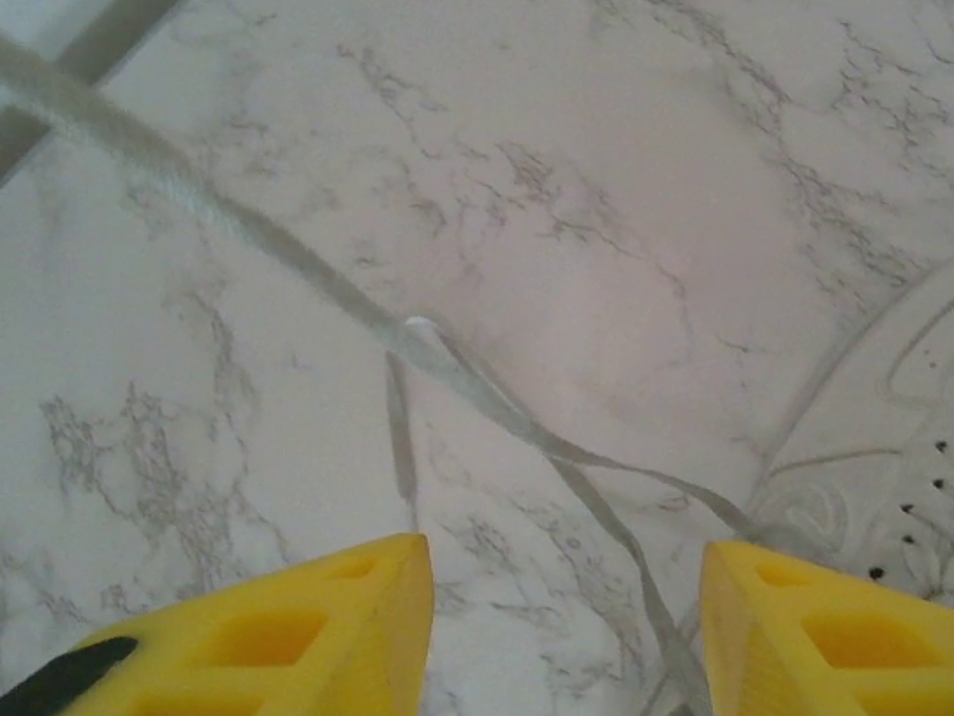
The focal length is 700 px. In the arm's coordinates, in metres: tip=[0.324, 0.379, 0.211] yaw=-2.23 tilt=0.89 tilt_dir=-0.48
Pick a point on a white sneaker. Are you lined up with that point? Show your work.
White sneaker: at (947, 468)
Where the gripper would land if lowered straight down: (680, 611)
Offset right in the image ≈ 0.084 m
Offset up in the image ≈ 0.035 m
Image right, in the arm's axes = (cos(yaw), sin(yaw)) = (cos(-2.23), sin(-2.23)) = (-0.612, -0.790)
Image up, in the arm's axes = (-sin(yaw), cos(yaw)) = (0.790, -0.612)
Move = offset right × image right + offset up × image up = 0.084 × (-0.612, -0.790) + 0.035 × (0.790, -0.612) = (-0.024, -0.088) m
Target = tip + move = (0.324, 0.379) + (-0.024, -0.088) = (0.300, 0.291) m
Length of the move = √((-0.024)² + (-0.088)²) = 0.091 m
Lined up (within 0.02 m)? 0.091 ≥ 0.02, so no
